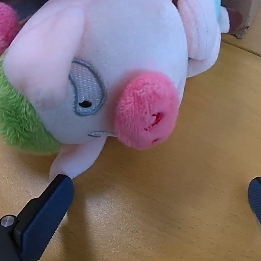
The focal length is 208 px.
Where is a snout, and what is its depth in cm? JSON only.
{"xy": [148, 112], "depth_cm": 6.7}
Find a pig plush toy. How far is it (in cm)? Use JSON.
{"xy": [124, 57], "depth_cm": 6.9}
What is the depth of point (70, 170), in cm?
11.0
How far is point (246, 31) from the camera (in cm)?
21.0
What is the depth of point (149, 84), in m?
0.07
